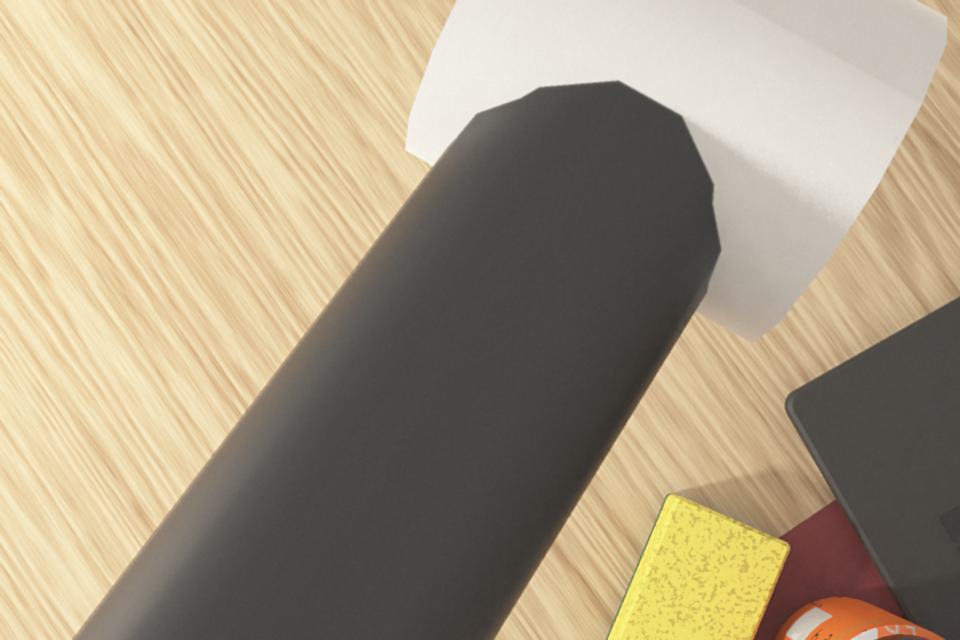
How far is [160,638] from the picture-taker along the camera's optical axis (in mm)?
200

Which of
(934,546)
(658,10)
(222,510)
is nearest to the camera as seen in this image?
(222,510)

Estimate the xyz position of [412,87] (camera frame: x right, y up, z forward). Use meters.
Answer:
(-0.039, 0.133, 0.716)

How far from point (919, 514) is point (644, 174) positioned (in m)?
0.507

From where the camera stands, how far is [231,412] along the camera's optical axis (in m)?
0.700

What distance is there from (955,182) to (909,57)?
501mm

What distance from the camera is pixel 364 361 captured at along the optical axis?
0.221 meters

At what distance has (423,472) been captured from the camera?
0.212 metres

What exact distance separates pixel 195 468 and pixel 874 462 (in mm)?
375

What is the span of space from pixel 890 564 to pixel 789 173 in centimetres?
49.2

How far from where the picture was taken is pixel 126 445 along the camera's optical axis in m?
0.698

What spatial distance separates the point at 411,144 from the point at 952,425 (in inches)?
19.72

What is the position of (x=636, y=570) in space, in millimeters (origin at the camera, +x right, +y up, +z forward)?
(86, -138, 686)

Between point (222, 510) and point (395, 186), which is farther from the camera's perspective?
point (395, 186)

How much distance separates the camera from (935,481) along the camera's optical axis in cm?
68.3

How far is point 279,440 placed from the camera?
0.709 ft

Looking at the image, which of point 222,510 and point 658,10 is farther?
point 658,10

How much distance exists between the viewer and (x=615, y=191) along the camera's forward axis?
237 millimetres

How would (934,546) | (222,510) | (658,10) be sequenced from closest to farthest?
(222,510), (658,10), (934,546)

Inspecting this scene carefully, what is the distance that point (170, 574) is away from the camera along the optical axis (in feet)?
0.679

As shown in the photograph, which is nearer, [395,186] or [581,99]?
[581,99]

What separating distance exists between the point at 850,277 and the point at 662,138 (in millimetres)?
496

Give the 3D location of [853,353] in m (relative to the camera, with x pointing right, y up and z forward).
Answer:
(0.210, -0.019, 0.703)
